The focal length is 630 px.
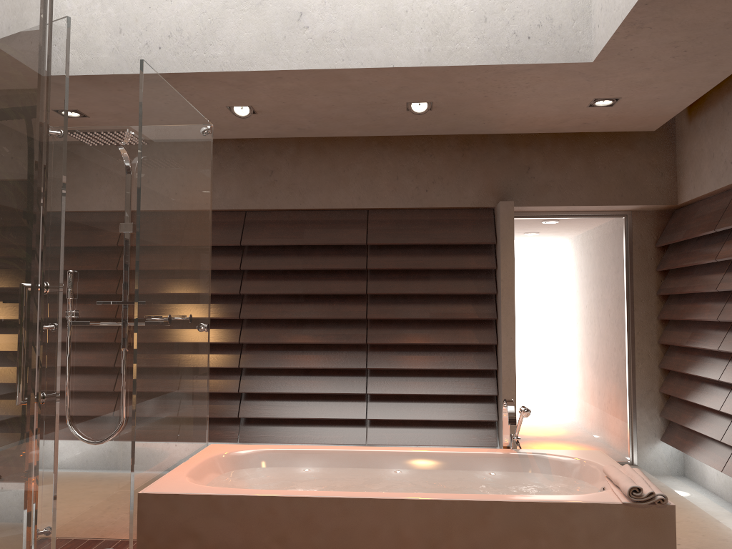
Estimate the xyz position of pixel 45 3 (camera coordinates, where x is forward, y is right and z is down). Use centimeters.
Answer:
(94, -48, -40)

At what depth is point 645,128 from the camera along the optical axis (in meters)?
4.51

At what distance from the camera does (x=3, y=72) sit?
33.3 inches

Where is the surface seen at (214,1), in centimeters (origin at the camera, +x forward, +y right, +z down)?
(348, -83, -150)

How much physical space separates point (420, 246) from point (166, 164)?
2.53 metres

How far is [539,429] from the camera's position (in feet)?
16.5

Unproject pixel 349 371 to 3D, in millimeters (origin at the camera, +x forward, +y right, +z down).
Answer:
(4891, -130, 747)

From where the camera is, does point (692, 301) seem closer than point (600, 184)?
Yes

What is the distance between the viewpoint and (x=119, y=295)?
11.1 feet

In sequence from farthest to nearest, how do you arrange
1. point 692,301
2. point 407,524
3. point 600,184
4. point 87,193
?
point 600,184 > point 692,301 > point 87,193 > point 407,524

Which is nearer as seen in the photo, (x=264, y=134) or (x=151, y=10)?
(x=151, y=10)

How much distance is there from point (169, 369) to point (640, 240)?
3836 mm

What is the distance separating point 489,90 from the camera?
3.74 metres

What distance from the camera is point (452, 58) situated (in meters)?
3.37

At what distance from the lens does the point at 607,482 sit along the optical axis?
2752mm

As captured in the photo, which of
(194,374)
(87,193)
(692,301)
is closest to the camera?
(194,374)

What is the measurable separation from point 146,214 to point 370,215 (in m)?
2.62

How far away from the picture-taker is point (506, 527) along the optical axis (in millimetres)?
2329

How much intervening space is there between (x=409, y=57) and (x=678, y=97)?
1.74m

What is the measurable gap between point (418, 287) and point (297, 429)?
1.43 metres

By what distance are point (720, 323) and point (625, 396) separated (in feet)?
3.59

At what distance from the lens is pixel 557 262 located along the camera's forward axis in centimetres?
510
